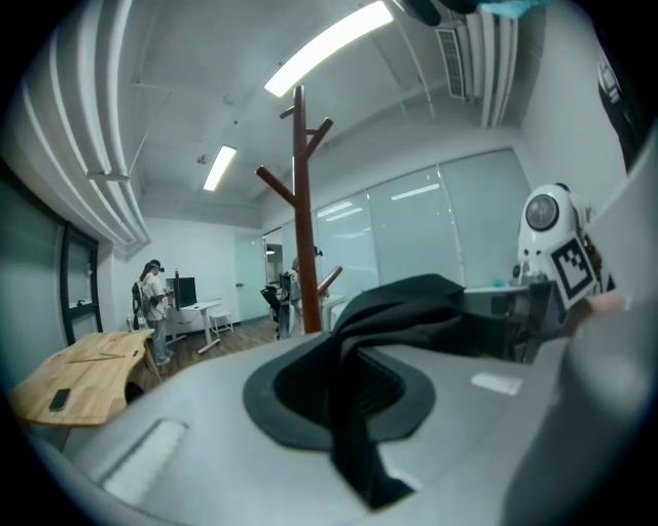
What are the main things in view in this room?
In view are a brown wooden stand with pegs, a black cloth item on a pale surface, a wooden table, a monitor on a white desk, people, ceiling lights and a white device with a black-and-white square marker.

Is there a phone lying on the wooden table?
Yes, a dark phone is lying on the wooden table.

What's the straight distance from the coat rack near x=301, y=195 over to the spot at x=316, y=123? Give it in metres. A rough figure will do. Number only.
2.7

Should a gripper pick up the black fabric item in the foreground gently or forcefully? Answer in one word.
Gently

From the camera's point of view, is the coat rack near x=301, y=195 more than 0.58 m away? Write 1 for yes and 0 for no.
0

